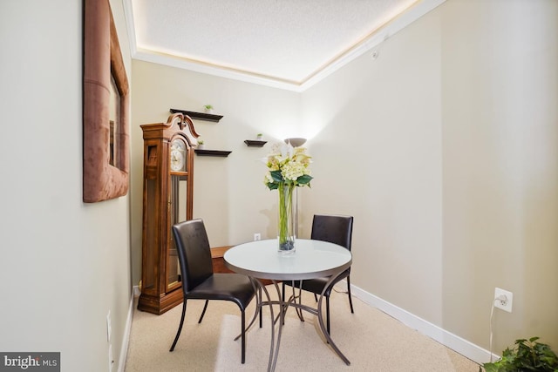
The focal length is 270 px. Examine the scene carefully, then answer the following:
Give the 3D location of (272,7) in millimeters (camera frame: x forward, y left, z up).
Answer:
(2271, 55, 1517)

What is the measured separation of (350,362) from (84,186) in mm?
1877

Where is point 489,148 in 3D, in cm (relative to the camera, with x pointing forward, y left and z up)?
(176, -139, 25)

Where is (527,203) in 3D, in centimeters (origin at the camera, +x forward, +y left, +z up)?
(158, -147, -10)

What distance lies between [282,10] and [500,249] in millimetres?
2439

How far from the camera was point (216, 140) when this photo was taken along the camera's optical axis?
3371 mm

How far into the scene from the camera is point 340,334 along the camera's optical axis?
2.15 m

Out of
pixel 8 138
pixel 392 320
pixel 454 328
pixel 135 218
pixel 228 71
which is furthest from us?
pixel 228 71

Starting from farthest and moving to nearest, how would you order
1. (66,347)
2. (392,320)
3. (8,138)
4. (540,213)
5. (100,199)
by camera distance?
1. (392,320)
2. (540,213)
3. (100,199)
4. (66,347)
5. (8,138)

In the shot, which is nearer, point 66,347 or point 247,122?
point 66,347

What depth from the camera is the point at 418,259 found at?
7.30ft

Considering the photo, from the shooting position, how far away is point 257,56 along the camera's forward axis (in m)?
3.11

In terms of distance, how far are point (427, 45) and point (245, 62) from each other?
199cm

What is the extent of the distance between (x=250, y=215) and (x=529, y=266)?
272 centimetres

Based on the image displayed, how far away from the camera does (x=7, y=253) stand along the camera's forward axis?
0.51 meters

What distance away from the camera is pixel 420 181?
7.29 feet

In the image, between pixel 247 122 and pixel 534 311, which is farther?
pixel 247 122

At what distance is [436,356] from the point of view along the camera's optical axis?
1.87 m

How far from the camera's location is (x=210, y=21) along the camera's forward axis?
2.47 m

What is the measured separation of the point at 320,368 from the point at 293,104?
322 cm

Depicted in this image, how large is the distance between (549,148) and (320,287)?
1.65 m

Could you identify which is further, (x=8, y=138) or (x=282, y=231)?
(x=282, y=231)

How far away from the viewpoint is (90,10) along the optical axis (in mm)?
975
